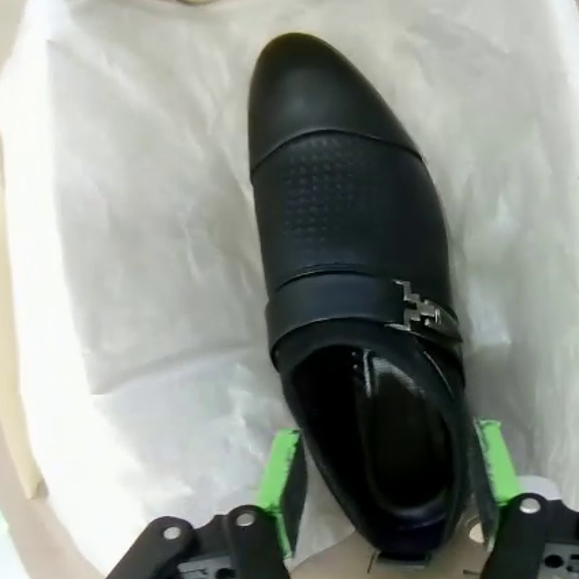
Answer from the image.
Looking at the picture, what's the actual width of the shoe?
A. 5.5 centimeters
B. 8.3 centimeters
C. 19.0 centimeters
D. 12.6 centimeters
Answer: B
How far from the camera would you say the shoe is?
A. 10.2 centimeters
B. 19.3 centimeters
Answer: B
